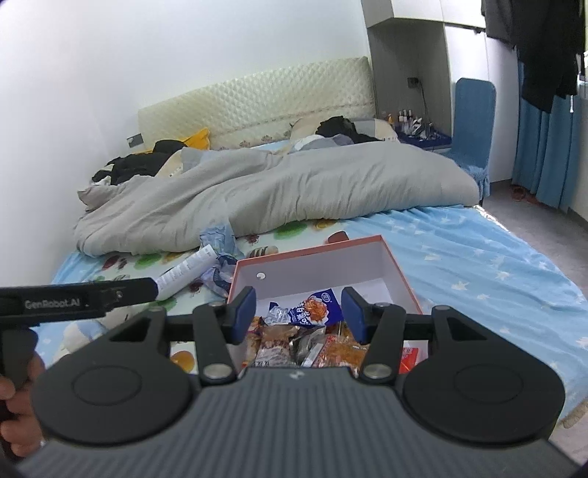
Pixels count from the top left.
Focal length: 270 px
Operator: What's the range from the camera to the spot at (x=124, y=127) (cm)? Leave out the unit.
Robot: 186
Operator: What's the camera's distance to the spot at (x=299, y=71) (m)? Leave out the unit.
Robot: 1.71
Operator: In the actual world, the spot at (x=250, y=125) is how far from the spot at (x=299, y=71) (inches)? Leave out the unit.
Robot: 21
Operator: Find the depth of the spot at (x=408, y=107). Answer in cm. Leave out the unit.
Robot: 185
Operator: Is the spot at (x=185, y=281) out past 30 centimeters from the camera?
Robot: yep
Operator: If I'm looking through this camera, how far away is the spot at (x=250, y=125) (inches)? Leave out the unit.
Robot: 73
